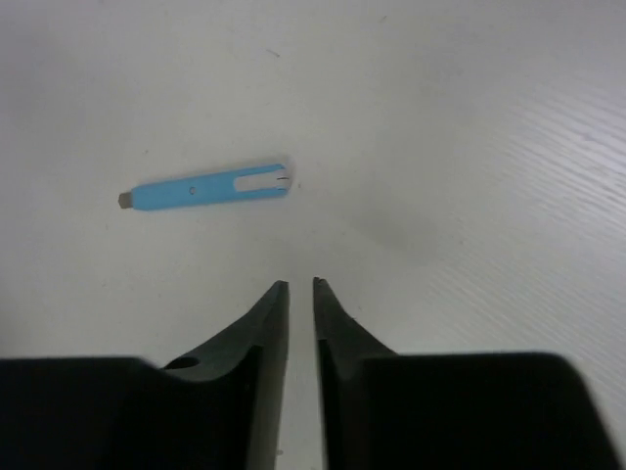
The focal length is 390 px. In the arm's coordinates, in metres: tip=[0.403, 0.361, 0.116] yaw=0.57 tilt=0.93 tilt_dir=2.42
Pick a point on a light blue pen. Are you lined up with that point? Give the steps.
Light blue pen: at (264, 181)
Where the gripper would land if it went straight down: (356, 270)
Error right in the picture ≈ -0.051 m
Error up in the picture ≈ 0.053 m
Picture right, in the arm's axes = (cos(yaw), sin(yaw)) = (cos(0.57), sin(0.57)) = (0.842, 0.540)
Picture up, in the arm's axes = (-sin(yaw), cos(yaw)) = (-0.540, 0.842)
Move = error right * picture right + error up * picture up = -0.051 * (0.842, 0.540) + 0.053 * (-0.540, 0.842) = (-0.072, 0.017) m
Target = tip + move = (0.403, 0.361) + (-0.072, 0.017) = (0.331, 0.378) m
Distance to move = sqrt((-0.072)^2 + 0.017^2) = 0.074 m
Lined up (within 0.02 m)? 0.074 >= 0.02, so no
